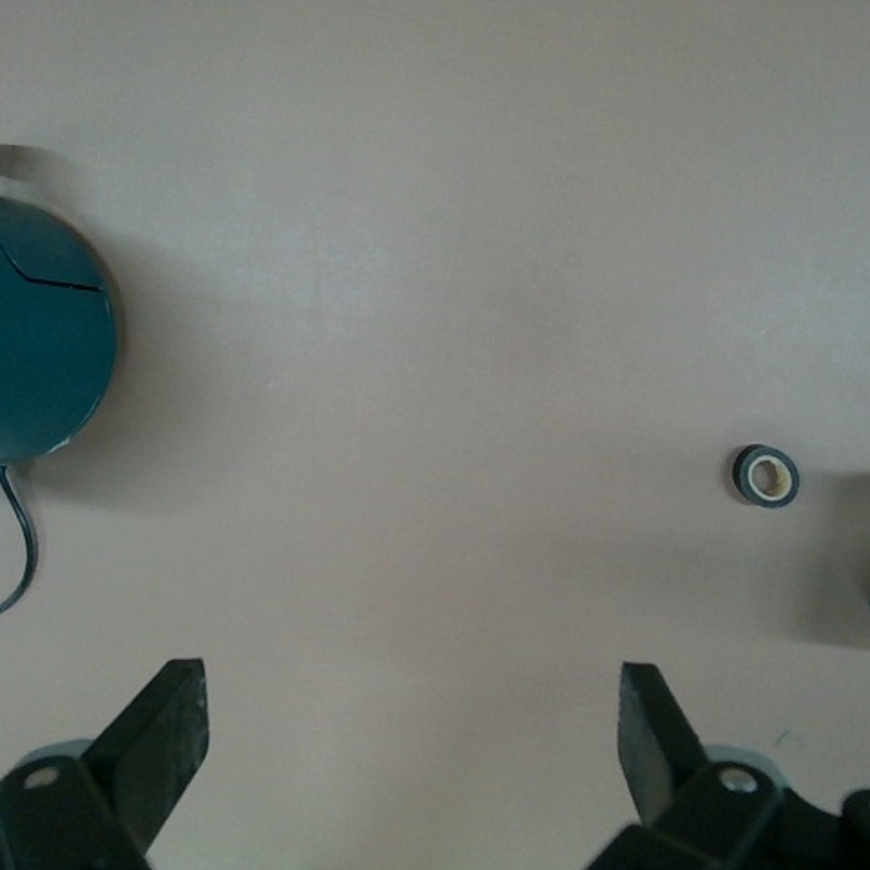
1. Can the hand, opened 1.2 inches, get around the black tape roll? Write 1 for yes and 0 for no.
0
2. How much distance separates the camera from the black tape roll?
~23.9 inches
